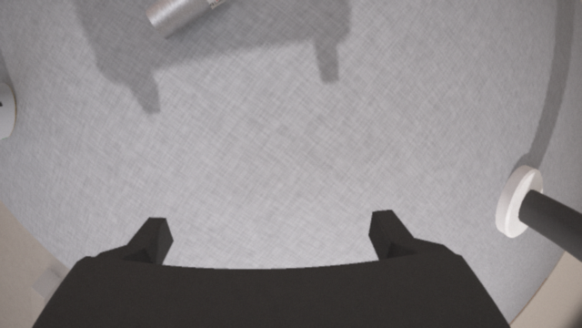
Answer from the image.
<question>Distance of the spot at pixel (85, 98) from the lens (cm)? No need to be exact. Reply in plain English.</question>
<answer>Relative to the camera, the spot at pixel (85, 98) sits at a depth of 14 cm.</answer>
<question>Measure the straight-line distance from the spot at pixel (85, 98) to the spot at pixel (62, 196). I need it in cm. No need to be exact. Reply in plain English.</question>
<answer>The direct distance between the spot at pixel (85, 98) and the spot at pixel (62, 196) works out to 9 cm.</answer>
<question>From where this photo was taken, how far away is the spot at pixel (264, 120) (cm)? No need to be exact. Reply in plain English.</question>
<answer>The distance between the lens and the spot at pixel (264, 120) is 16 cm.</answer>
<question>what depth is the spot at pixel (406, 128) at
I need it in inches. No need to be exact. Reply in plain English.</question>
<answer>The estimated depth of the spot at pixel (406, 128) from the camera is 7 in.</answer>
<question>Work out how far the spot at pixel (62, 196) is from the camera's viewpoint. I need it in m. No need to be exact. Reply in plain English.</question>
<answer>The estimated depth of the spot at pixel (62, 196) from the camera is 0.15 m.</answer>
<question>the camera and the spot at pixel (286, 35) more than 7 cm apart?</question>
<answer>yep</answer>
